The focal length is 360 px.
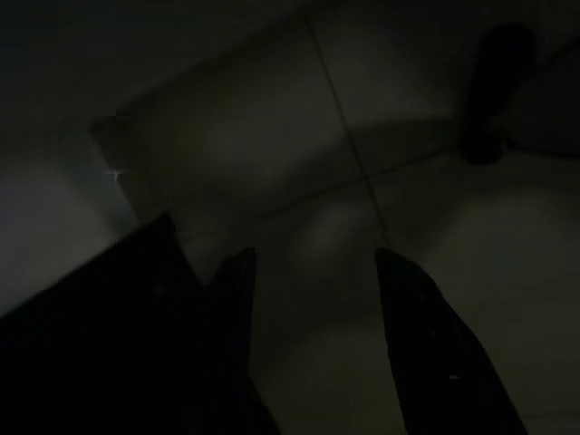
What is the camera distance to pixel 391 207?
0.596m

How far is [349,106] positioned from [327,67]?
0.066 m

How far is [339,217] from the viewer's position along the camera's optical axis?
62.2 centimetres

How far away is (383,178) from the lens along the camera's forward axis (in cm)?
58.1

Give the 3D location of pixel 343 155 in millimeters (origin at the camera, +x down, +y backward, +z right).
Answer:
(-102, -587, 85)

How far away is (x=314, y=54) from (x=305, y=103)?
0.072 metres

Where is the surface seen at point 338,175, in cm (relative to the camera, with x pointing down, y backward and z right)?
(-7.1, -60.0, 8.0)

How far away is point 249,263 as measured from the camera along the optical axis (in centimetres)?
10.8

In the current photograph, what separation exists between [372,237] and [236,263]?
0.545 meters

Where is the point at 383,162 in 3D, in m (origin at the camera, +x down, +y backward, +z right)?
(-0.088, -0.574, 0.148)

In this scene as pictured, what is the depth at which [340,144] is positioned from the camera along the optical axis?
0.582m

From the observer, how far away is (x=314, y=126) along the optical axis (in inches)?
22.89

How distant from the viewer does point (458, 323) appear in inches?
3.08

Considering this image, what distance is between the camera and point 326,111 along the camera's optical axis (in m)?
0.569

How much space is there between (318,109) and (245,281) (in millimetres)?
513

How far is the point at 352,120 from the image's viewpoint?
56.4cm

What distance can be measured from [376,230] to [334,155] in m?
0.146
